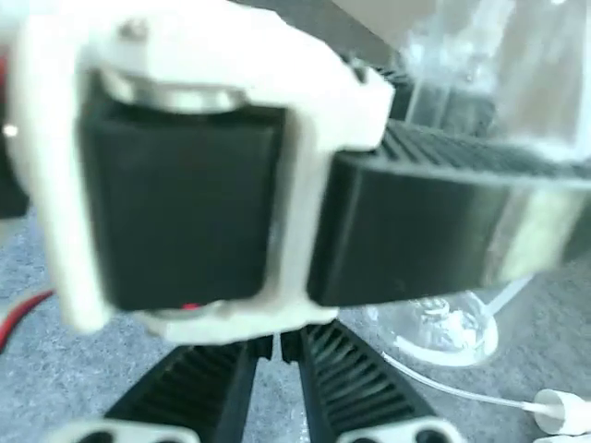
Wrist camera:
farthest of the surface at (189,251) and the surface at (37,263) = surface at (37,263)
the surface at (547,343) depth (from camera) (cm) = 27.2
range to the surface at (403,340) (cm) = 24.8
